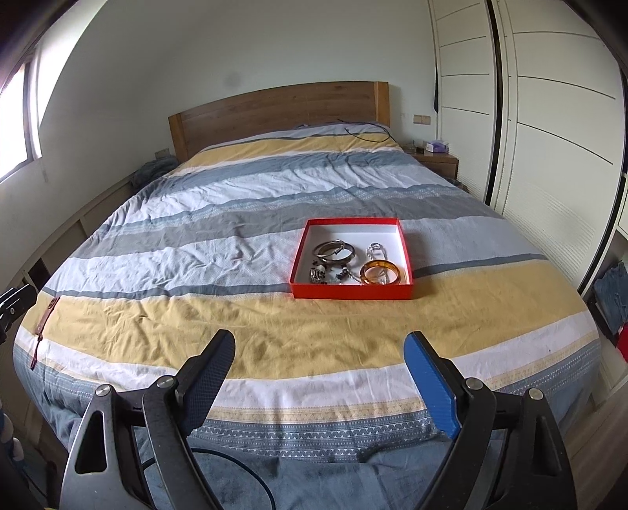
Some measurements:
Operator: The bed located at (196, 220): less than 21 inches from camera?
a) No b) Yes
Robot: a
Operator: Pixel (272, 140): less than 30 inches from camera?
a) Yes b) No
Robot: b
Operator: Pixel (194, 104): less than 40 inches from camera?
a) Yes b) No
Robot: b
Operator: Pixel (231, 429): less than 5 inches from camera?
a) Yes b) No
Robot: b
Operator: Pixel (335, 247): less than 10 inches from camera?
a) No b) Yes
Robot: a
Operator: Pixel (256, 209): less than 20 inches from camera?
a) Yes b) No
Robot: b
